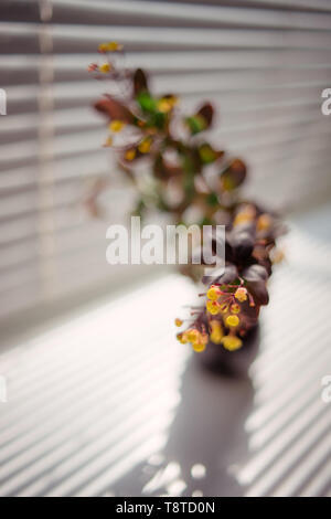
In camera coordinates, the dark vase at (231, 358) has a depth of 0.439 m.
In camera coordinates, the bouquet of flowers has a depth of 0.377 m.
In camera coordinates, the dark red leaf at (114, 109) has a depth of 0.343 m.
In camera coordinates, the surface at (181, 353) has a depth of 0.472 m.
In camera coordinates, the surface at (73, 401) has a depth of 0.427 m.
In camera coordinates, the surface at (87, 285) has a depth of 0.554 m.
